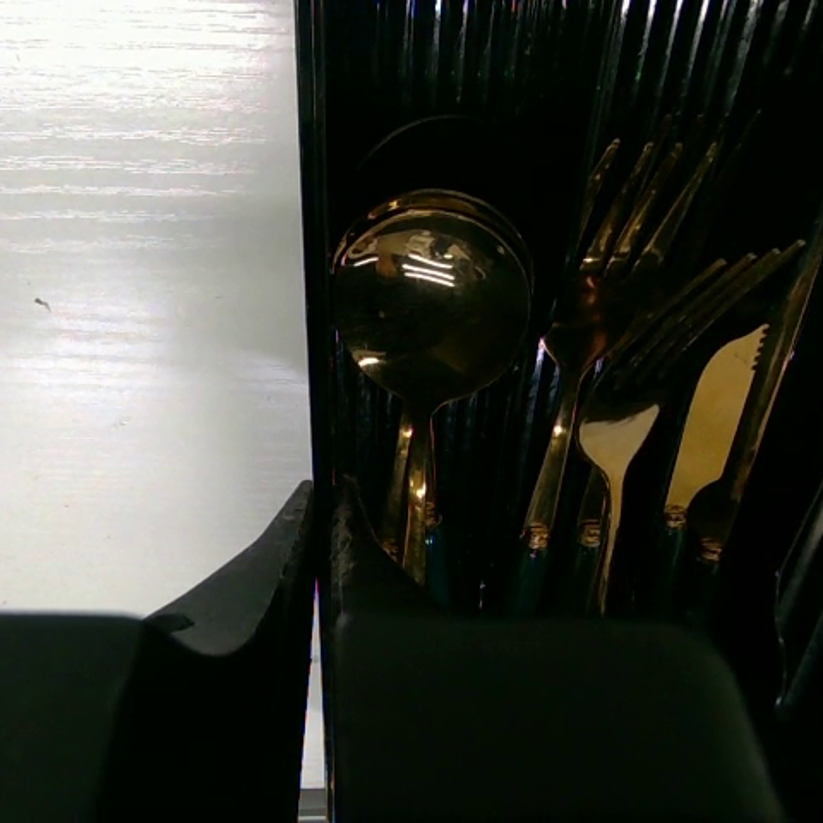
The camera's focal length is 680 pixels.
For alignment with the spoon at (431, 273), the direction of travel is right.
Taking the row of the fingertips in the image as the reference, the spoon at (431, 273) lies above it.
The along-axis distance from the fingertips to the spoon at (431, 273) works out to 3.1cm.
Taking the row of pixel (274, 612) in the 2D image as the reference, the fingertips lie above it.
